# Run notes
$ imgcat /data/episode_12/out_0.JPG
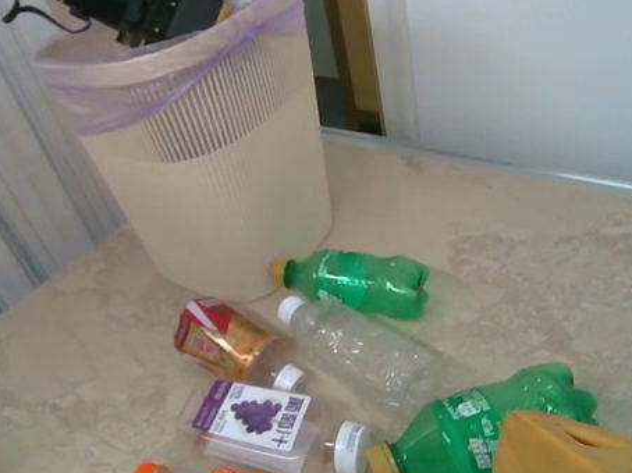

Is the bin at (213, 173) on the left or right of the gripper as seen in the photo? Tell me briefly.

Left!

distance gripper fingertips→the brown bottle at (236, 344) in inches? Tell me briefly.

16.3 in from the fingertips.

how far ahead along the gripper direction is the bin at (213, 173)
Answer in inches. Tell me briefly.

Around 16.7 in to go.

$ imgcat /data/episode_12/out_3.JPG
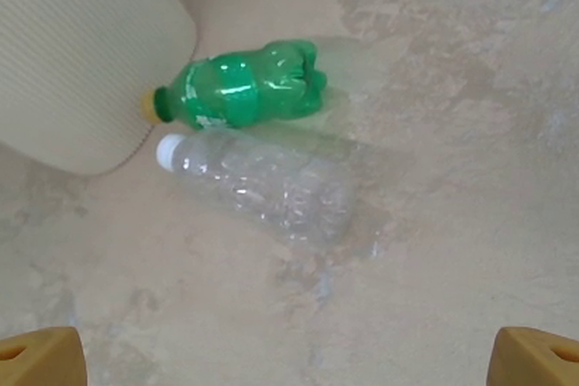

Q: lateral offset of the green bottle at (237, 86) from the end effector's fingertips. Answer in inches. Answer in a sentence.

My estimate is 1.6 in to the left.

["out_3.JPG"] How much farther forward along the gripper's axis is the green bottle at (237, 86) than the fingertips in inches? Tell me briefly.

Estimated 13.3 in.

